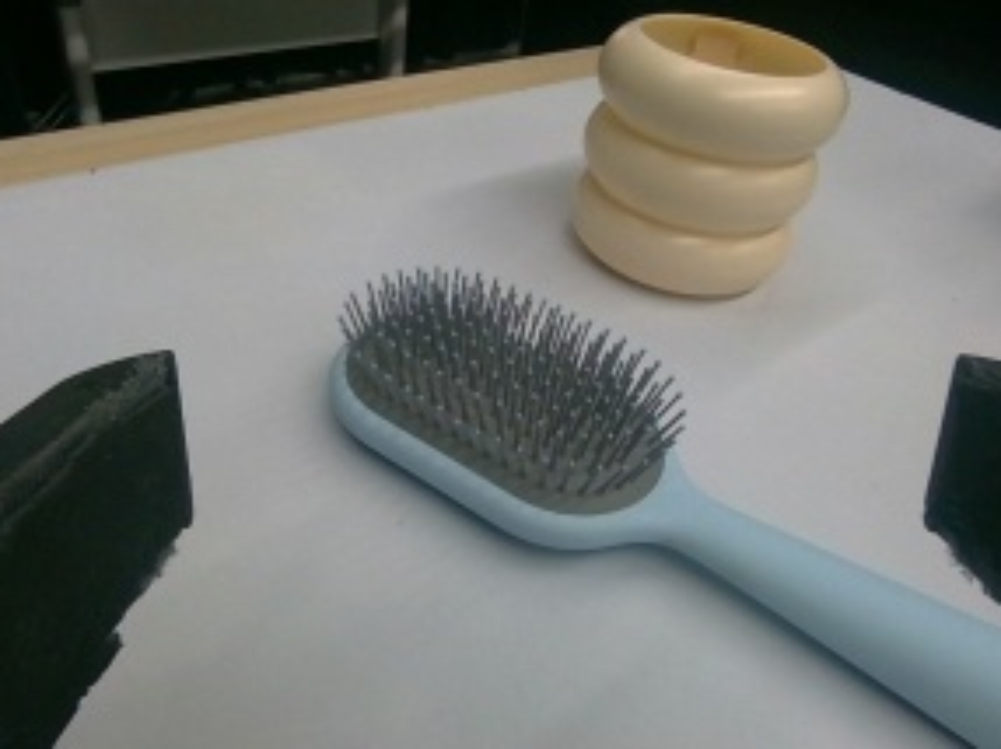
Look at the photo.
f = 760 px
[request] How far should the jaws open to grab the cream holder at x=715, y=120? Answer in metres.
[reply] Approximately 0.098 m
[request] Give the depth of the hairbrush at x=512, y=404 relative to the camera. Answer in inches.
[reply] Approximately 9.0 in
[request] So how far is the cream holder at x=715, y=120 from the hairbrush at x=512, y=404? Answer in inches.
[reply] Approximately 5.5 in
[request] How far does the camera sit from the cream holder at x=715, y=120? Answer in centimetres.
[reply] Approximately 28.6 cm
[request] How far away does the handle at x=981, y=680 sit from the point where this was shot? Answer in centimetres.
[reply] Approximately 18.4 cm
